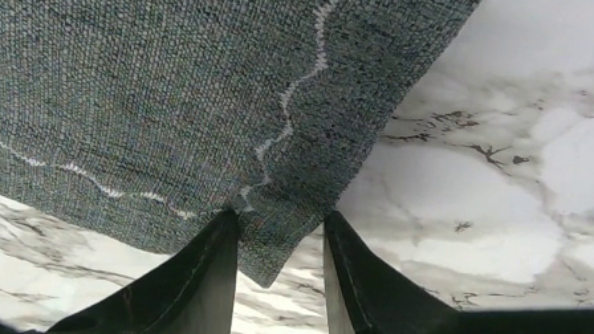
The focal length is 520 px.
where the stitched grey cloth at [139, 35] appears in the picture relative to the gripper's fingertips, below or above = Above.
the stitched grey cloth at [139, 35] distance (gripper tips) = 7 centimetres.
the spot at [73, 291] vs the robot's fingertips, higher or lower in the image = Lower.
